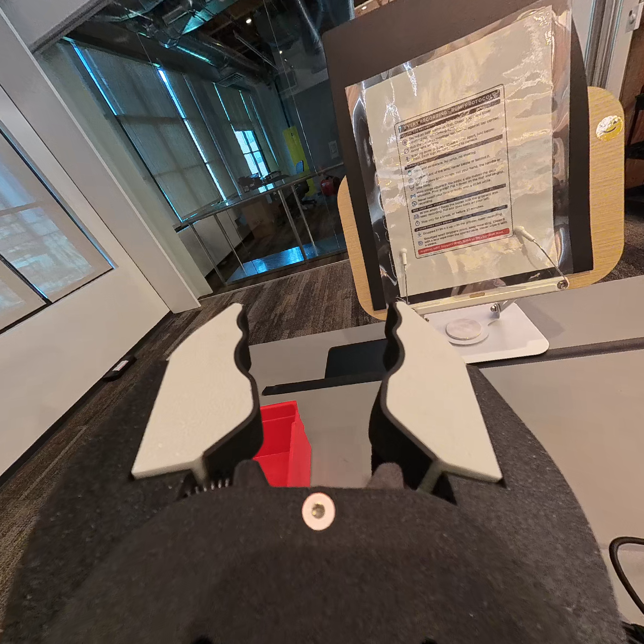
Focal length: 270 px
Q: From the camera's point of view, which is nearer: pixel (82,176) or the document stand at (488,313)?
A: document stand at (488,313)
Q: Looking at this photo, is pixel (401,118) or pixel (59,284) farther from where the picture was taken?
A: pixel (59,284)
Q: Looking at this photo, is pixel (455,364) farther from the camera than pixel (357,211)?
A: no
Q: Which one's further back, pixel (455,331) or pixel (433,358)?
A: pixel (455,331)
